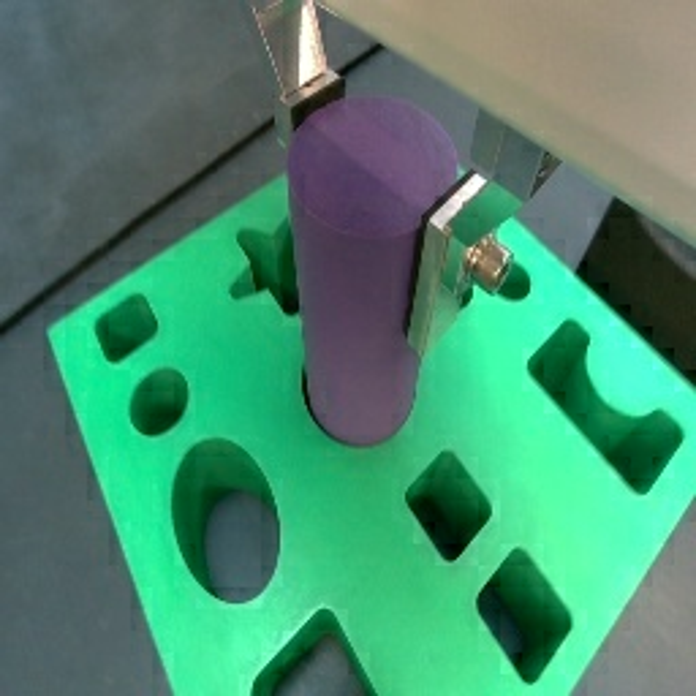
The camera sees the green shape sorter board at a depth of 18 centimetres.
